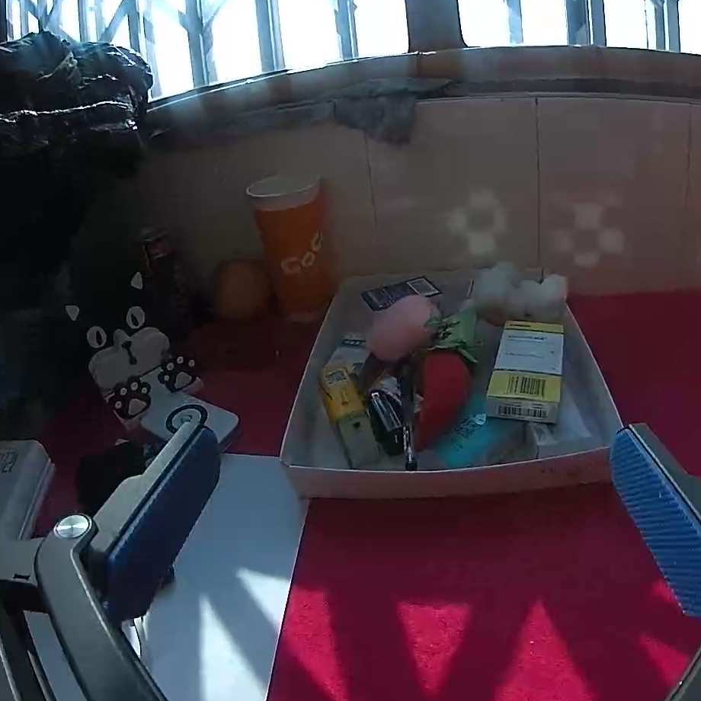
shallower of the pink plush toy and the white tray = white tray
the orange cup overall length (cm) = 18
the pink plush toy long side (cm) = 7
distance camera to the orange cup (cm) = 48
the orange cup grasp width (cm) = 7
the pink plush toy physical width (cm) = 5
